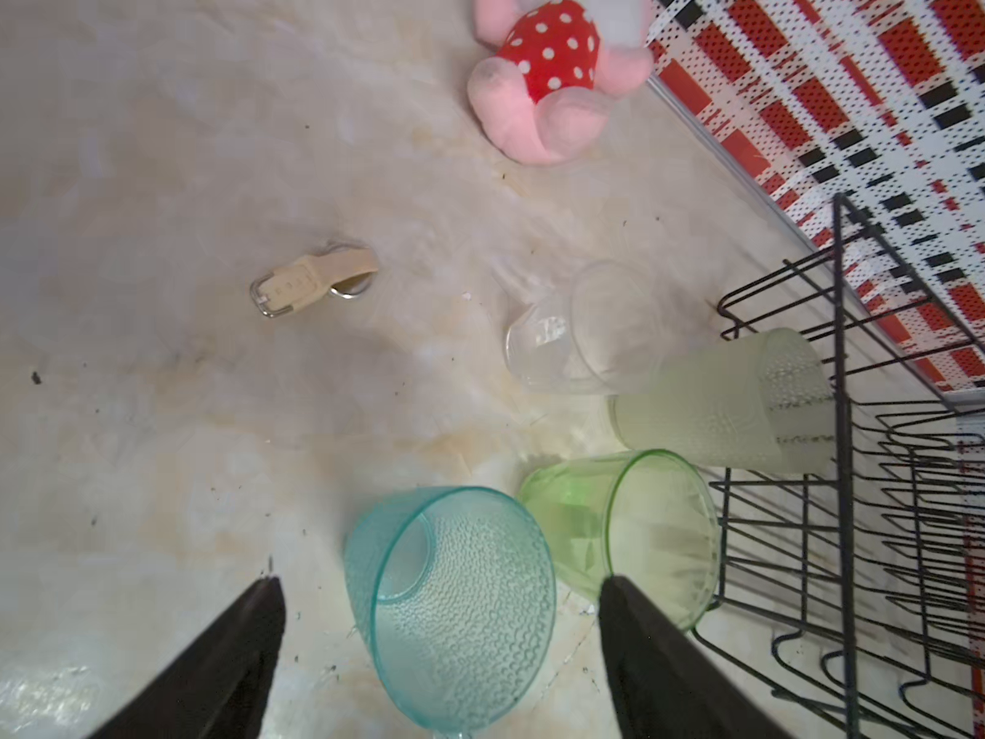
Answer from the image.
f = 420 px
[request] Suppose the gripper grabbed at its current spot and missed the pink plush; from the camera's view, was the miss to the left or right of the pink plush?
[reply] Left.
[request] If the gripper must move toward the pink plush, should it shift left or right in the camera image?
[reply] Right.
